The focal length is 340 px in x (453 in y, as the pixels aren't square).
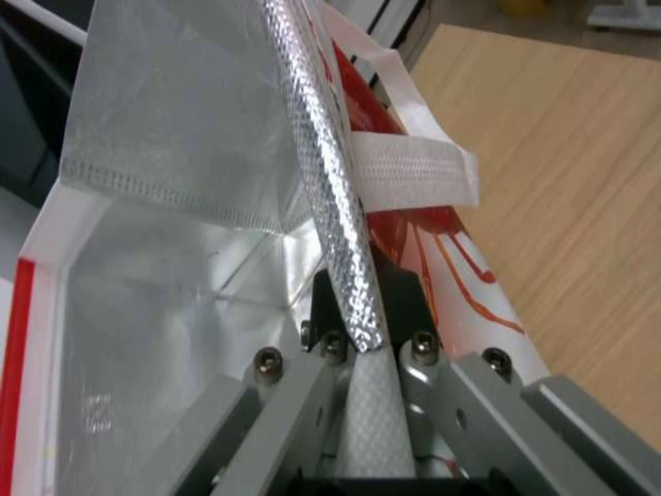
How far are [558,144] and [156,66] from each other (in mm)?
373

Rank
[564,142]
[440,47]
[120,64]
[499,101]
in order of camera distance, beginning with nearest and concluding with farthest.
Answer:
1. [120,64]
2. [564,142]
3. [499,101]
4. [440,47]

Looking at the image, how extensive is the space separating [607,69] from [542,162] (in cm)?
8.7

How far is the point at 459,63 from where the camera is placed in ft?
1.81

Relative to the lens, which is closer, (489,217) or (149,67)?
(149,67)

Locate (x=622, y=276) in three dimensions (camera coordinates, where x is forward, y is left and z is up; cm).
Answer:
(26.4, -23.2, -1.6)

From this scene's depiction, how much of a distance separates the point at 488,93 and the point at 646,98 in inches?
7.52

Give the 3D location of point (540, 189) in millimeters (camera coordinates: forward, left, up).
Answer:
(345, -217, 47)

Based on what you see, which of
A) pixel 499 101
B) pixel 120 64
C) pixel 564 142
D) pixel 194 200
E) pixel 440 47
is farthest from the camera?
pixel 440 47

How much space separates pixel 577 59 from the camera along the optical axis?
0.37 meters

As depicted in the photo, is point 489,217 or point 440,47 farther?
point 440,47

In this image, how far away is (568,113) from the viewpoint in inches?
13.77

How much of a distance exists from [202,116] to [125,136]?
0.04 metres

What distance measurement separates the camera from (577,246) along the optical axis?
295 mm

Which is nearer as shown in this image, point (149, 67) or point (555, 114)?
point (149, 67)

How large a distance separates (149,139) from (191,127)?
0.082 ft

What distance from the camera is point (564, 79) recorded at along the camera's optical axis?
1.211 feet

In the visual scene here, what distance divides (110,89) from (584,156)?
390 millimetres

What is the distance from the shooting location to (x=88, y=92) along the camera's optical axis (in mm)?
173

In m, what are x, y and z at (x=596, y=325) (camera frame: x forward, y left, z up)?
(0.266, -0.213, -0.045)

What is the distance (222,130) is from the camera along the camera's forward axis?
21.9 centimetres

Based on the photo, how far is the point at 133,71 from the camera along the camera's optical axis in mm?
176

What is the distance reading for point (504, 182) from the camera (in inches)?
15.23
